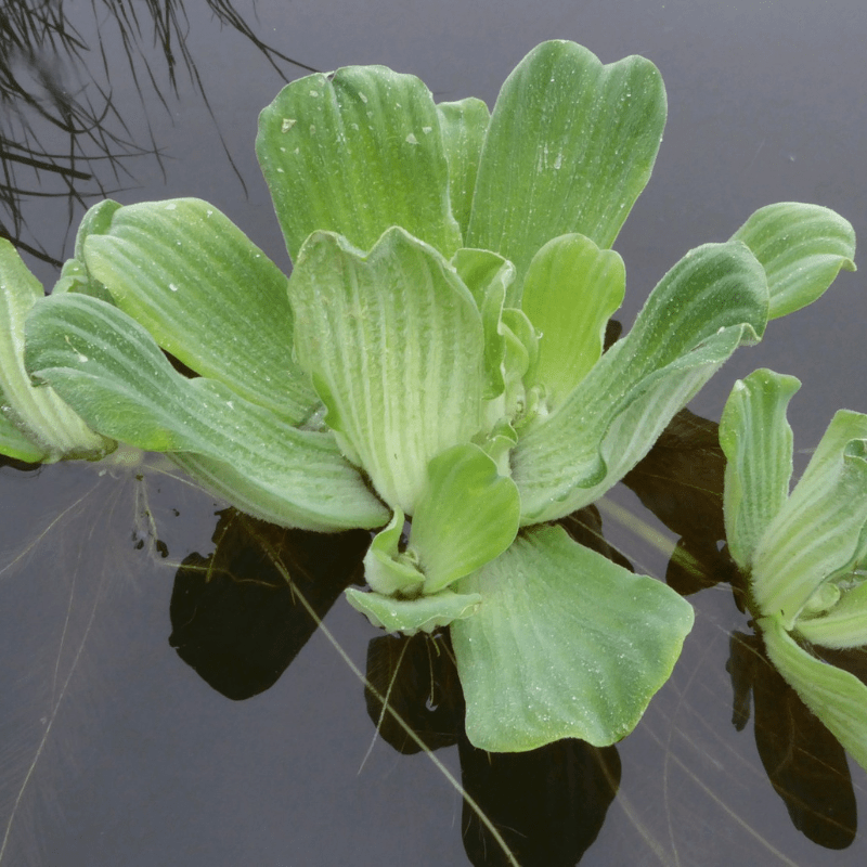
Q: Looking at this photo, what's the depth of the green leaf at (191, 417)?
A: Depth: 362 mm.
